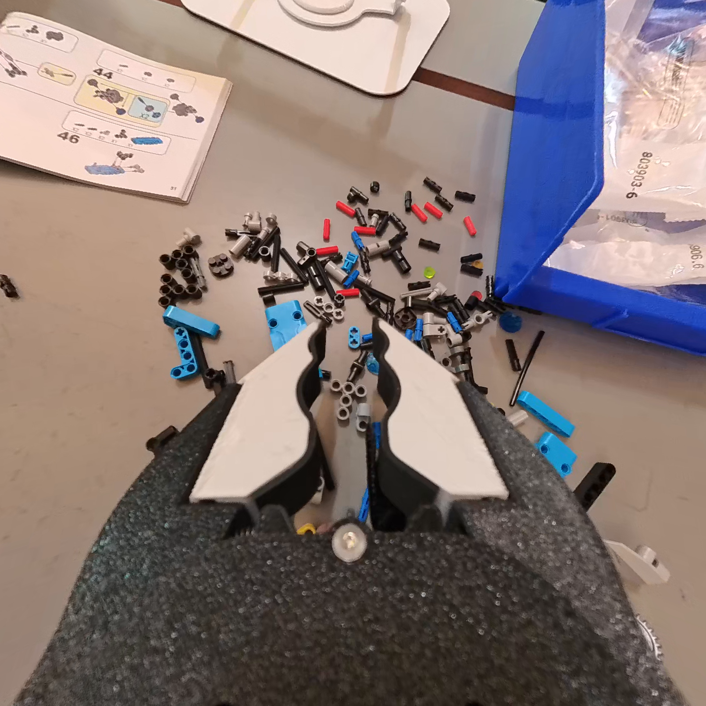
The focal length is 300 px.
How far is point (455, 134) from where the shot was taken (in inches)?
10.30

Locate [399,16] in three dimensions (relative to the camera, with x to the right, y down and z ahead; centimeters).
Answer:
(4.5, -32.9, 29.0)

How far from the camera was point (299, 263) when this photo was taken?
206mm

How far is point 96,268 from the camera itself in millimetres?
197

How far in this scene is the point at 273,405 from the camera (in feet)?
0.281

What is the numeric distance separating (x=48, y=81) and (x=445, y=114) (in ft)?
1.023

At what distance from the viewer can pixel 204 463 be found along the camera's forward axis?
2.73 inches

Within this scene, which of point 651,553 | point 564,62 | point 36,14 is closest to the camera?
point 651,553

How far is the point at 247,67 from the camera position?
10.15 inches

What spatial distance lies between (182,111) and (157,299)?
162 mm

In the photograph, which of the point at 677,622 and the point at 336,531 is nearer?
the point at 336,531

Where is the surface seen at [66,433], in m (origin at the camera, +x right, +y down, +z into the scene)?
(-0.163, 0.046, 0.169)

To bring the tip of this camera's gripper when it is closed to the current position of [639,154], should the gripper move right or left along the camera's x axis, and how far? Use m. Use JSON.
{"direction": "right", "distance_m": 0.169}

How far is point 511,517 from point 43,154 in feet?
1.097

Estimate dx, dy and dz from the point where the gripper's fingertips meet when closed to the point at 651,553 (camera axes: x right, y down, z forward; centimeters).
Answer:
(16.2, 12.3, 0.8)

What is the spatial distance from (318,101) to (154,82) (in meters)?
0.131

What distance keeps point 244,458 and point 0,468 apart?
0.192 meters

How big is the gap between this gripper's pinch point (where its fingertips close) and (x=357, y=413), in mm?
59

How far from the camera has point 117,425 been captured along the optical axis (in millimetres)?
173

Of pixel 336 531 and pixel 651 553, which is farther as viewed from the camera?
pixel 651 553

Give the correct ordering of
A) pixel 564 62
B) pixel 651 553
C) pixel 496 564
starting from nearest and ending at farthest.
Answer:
pixel 496 564
pixel 651 553
pixel 564 62

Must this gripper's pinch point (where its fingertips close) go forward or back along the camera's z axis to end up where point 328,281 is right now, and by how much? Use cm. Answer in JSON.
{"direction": "forward", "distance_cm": 5.4}

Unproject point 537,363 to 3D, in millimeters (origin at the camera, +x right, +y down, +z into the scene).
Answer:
(131, 8, 210)

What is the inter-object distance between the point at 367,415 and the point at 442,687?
0.449 ft

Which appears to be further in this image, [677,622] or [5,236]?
[5,236]

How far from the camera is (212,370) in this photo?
17.4 centimetres

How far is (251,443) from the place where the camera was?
74mm
